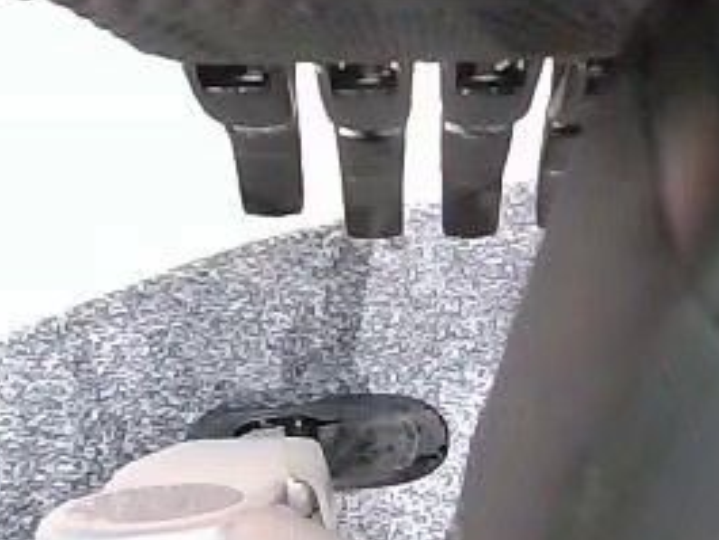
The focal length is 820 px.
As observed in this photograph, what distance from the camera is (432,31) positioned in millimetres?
72

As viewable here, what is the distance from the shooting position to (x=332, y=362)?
0.606 meters

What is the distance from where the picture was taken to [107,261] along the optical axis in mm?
606

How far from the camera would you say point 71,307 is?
23.60 inches

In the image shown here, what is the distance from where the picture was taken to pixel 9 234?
604 mm

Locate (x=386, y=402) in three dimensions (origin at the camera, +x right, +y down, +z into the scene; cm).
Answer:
(2.0, 9.7, 59.5)

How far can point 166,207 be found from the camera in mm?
613

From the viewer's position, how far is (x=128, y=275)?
60.6 cm

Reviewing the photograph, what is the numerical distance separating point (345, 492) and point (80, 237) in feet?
0.856

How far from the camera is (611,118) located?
59mm

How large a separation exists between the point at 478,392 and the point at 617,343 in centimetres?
56.8

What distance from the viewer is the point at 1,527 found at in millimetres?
575

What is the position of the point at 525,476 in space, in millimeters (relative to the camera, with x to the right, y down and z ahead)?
(13, 17, 65)

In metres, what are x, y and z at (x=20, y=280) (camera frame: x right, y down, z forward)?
(-0.233, 0.008, 0.601)

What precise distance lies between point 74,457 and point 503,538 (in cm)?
56.3

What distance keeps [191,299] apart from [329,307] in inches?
3.86
